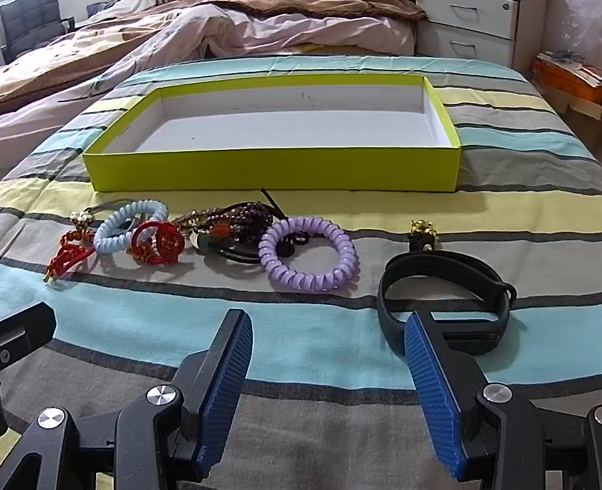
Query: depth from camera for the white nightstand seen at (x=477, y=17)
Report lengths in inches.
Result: 41.0 inches
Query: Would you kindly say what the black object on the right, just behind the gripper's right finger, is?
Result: It is a black wristband that looks like a fitness tracker.
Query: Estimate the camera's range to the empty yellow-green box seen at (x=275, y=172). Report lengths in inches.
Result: 9.9 inches
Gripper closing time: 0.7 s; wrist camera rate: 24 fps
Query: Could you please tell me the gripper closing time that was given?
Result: The gripper closing time given is 0.7 s.
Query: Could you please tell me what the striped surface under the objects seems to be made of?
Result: It seems to be made of woven fabric, like a bed sheet.
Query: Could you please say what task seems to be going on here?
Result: The gripper seems to be about to pick up the small accessories, perhaps to put them in the open box.
